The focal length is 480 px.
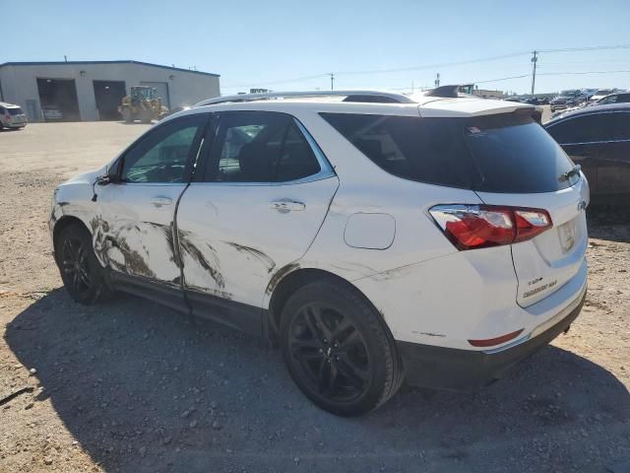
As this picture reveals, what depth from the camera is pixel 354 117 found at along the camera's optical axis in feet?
8.76

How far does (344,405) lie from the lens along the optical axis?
2.77 m

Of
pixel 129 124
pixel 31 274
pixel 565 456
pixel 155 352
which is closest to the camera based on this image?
pixel 565 456

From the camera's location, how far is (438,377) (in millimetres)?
2396

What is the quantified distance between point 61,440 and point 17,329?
181 cm

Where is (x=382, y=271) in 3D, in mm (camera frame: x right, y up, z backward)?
(330, -171, -2369)

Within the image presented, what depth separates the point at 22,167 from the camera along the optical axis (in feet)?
47.5

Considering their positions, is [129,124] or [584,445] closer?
[584,445]

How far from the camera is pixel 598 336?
11.9 feet

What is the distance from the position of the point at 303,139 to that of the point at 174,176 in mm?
1179

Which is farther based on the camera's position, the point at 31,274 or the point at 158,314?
the point at 31,274

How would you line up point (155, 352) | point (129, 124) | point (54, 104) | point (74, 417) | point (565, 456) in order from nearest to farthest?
point (565, 456), point (74, 417), point (155, 352), point (129, 124), point (54, 104)

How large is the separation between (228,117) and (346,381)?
1.88 m

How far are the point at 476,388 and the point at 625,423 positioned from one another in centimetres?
105

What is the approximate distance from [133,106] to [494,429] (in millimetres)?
41985

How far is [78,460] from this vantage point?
2.58 meters

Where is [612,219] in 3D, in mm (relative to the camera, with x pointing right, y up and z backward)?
(4072, 236, -6617)

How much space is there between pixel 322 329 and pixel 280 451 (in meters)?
0.69

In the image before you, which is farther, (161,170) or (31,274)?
(31,274)

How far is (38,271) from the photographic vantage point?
215 inches

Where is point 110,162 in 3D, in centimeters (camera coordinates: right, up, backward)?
(-170, 62, -404)

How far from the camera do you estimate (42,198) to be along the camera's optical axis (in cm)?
948

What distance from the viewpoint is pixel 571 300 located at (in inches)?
104
